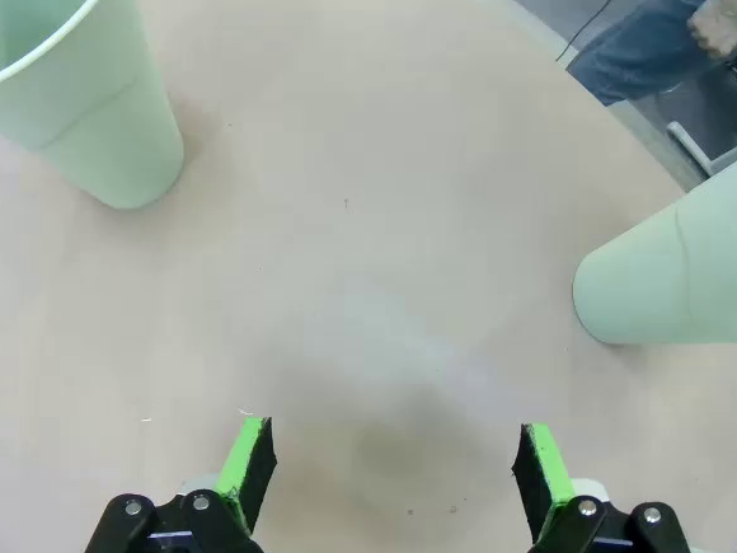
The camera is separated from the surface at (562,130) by 31.0 centimeters.
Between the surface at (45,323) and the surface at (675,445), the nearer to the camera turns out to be the surface at (45,323).
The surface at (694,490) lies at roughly 27.4 centimeters from the camera.
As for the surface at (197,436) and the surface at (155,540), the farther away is the surface at (197,436).
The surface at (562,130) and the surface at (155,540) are 34.2 centimeters apart.
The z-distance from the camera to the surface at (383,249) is 27.4 centimeters.
